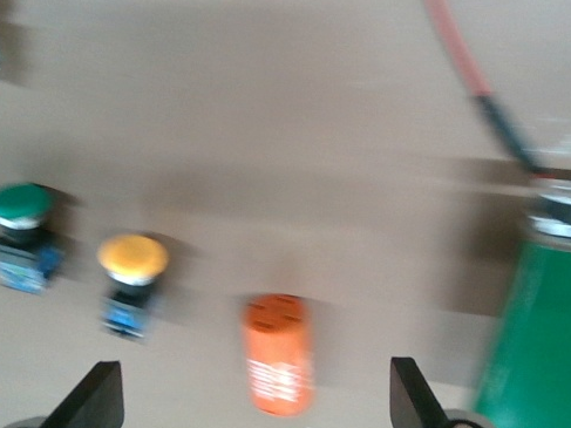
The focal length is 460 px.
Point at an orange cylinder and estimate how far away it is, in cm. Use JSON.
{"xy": [277, 318], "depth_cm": 32.0}
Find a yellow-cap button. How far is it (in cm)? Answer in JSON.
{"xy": [126, 256], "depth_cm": 31.1}
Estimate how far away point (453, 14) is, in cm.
24.4
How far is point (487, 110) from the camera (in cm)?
26.3
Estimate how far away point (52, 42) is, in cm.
28.4
